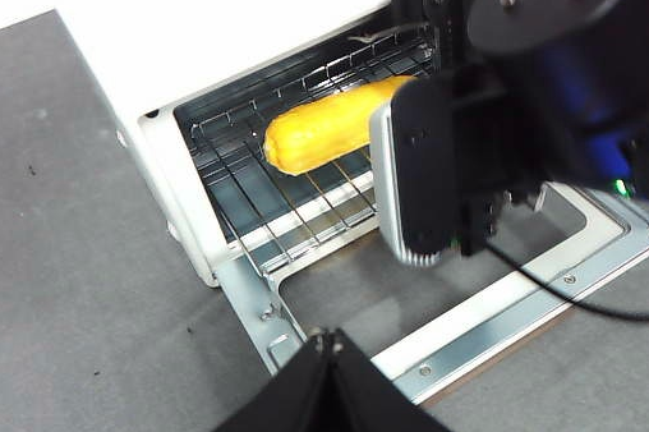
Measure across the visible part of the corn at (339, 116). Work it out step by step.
Real span ≈ 4.0 cm
Edge pixels: (330, 95), (355, 150)
Span in pixels = √((355 - 330)² + (150 - 95)²) = 60 px
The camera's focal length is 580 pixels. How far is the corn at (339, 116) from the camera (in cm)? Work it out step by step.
Depth = focal length × real span / span in pixels = 580 × 4.0 / 60 = 38.7 cm
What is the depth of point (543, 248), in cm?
45.9
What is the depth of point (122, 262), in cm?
49.0
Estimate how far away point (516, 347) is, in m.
0.377
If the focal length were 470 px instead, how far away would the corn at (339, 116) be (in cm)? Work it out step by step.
Depth = focal length × real span / span in pixels = 470 × 4.0 / 60 = 31.3 cm
